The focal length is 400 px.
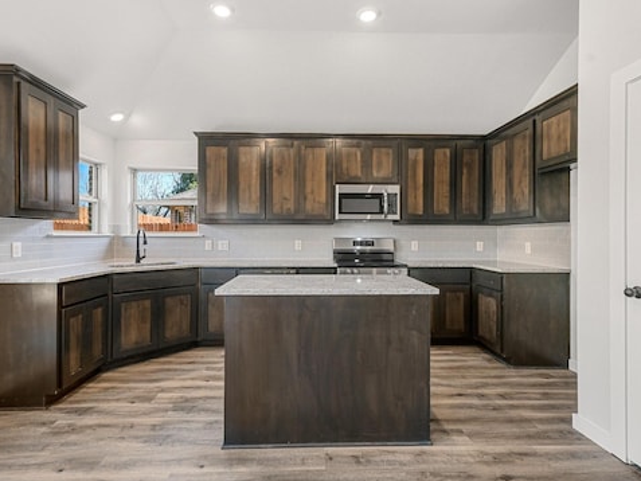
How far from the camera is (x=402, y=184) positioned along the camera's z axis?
4713mm

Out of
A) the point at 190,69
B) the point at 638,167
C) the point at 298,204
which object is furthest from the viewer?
the point at 298,204

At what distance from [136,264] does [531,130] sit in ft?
13.5

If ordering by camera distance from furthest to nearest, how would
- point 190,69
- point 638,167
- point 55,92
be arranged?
1. point 190,69
2. point 55,92
3. point 638,167

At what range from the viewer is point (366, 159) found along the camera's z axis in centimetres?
469

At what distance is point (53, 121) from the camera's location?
3195 millimetres

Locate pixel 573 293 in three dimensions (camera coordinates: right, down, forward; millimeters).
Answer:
(2285, 479, 3723)

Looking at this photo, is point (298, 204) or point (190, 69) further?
point (298, 204)

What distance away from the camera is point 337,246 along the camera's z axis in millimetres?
4993

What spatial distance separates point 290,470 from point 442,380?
1.76 meters

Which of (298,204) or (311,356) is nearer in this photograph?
(311,356)

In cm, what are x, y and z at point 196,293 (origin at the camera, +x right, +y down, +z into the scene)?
(-135, 57, 437)

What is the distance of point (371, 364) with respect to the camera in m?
2.39

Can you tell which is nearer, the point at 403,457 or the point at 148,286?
the point at 403,457

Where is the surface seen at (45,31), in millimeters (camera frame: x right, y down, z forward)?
(-1944, -1473, 2768)

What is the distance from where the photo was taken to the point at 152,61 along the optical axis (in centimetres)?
376

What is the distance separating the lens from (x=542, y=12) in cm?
321

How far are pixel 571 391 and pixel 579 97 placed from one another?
2.21 metres

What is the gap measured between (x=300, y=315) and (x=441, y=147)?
3.20 metres

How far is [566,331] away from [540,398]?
98 cm

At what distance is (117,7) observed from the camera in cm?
293

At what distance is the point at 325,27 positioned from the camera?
11.3ft

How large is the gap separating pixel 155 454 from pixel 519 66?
440 cm
